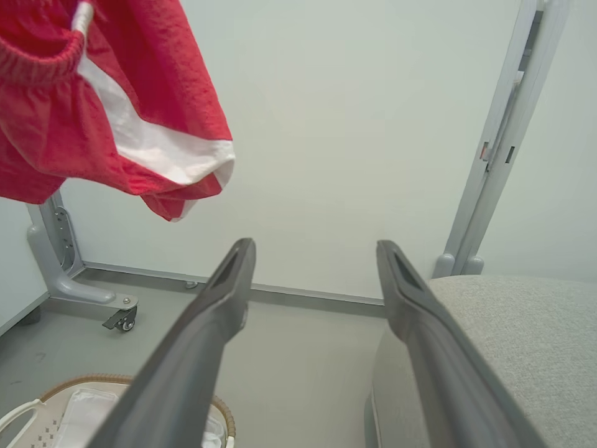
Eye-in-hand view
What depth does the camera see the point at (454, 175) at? It's about 647 millimetres away.
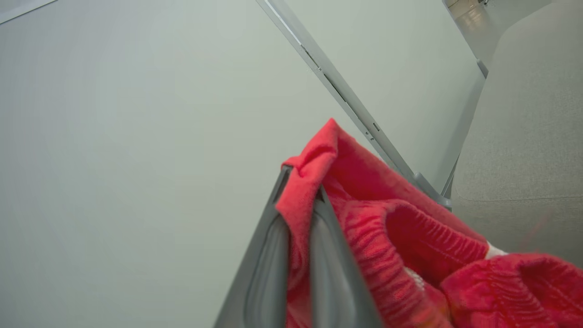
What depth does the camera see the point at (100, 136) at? It's about 416 millimetres away.
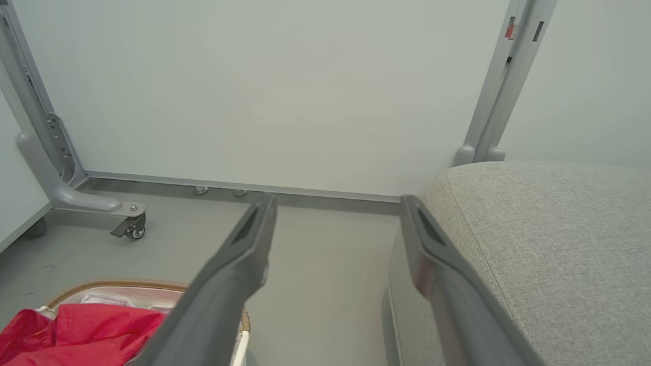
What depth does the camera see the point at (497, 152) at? It's about 699 millimetres away.
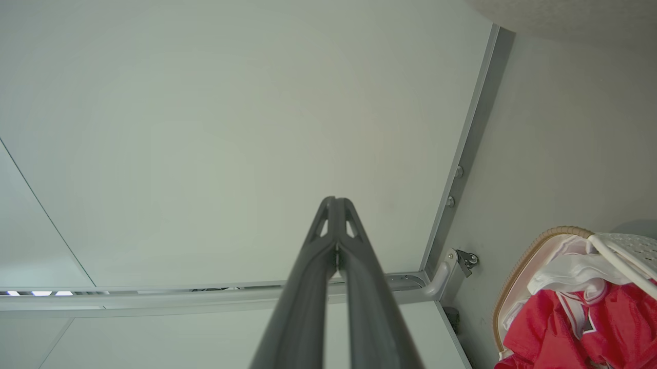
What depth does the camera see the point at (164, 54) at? It's about 524 millimetres away.
